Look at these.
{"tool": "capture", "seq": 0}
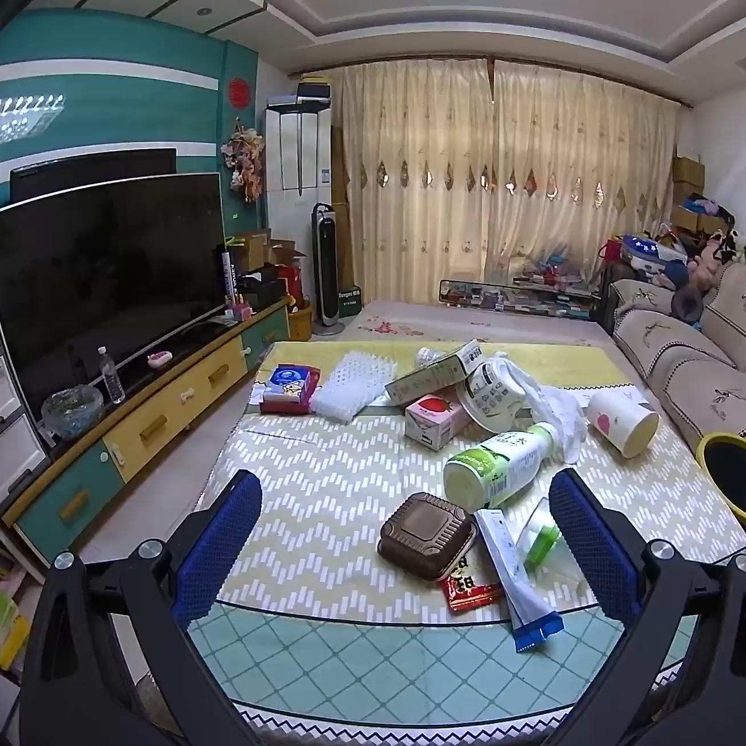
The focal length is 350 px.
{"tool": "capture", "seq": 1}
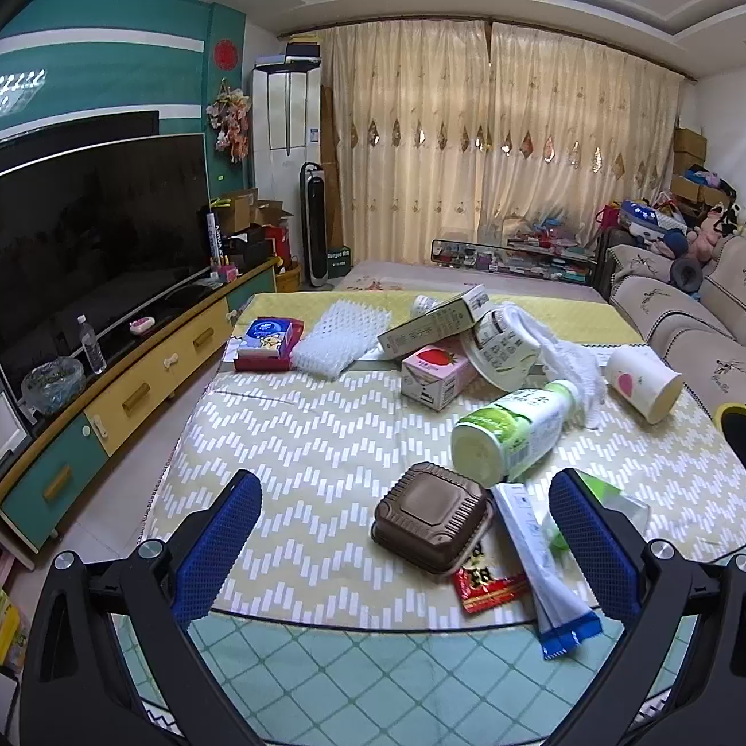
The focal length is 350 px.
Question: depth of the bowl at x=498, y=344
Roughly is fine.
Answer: 35 cm.

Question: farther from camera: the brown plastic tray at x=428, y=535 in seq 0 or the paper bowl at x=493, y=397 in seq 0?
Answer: The paper bowl.

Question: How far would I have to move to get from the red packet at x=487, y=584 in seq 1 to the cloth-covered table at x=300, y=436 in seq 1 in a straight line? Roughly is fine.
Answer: 21 cm.

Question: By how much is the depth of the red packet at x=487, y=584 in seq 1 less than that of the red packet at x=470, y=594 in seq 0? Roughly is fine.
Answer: 4 cm.

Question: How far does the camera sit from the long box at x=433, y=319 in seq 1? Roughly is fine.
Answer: 37 cm.

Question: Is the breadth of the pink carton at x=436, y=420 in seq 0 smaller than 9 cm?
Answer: Yes.

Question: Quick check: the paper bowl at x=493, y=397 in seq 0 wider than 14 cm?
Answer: No.

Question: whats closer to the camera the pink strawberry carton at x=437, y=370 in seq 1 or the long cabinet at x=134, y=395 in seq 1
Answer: The pink strawberry carton.

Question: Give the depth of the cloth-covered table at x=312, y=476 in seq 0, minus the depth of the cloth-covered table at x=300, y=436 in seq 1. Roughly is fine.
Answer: 5 cm.

